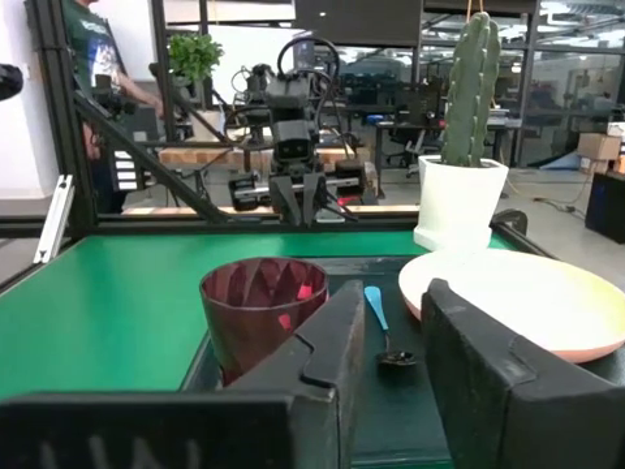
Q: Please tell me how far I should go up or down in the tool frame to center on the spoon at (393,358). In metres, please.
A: down by 0.186
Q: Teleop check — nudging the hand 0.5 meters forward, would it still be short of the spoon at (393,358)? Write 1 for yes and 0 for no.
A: 0
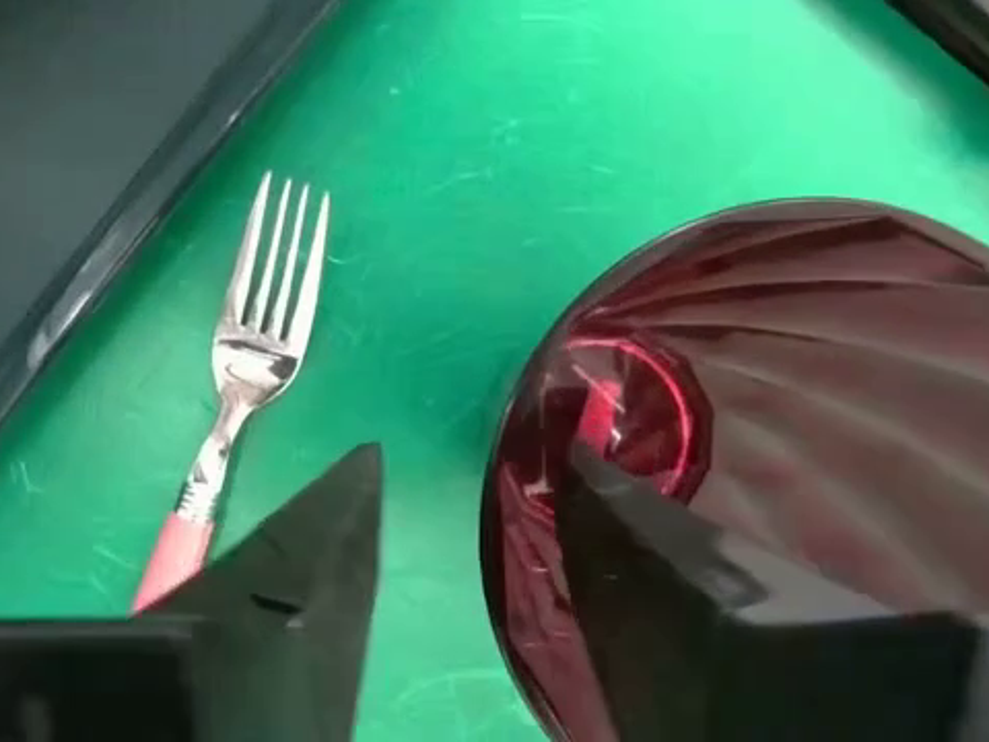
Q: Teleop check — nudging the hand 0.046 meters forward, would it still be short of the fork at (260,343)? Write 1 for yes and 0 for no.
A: 1
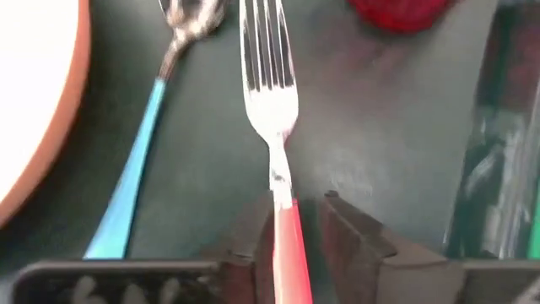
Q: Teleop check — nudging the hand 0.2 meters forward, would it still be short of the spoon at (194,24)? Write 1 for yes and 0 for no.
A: 0
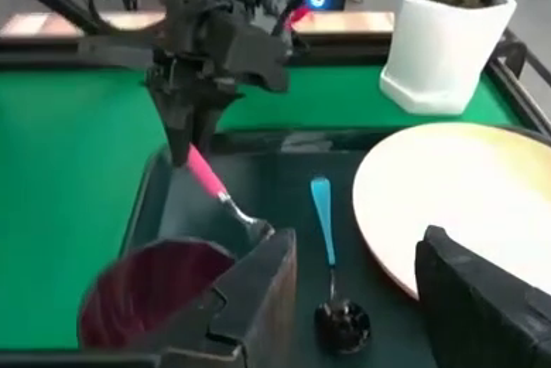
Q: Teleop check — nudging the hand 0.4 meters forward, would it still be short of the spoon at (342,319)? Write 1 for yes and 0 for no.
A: 0
